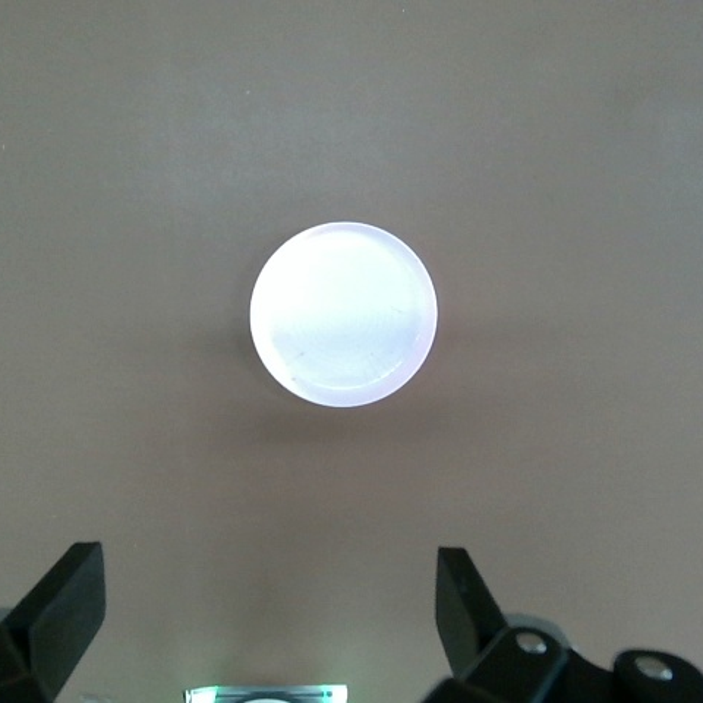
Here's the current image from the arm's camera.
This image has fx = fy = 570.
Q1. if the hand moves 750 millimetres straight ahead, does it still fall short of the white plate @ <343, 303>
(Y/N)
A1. N

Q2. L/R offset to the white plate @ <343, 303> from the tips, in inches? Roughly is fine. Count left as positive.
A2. -2

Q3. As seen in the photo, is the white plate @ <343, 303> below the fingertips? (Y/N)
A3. N

